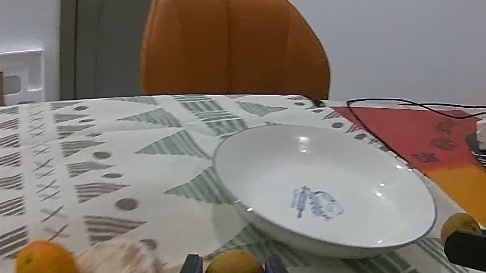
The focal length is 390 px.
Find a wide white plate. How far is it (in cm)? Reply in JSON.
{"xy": [323, 191], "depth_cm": 38.0}
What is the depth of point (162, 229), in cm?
30.0
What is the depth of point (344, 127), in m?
0.541
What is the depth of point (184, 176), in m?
0.370
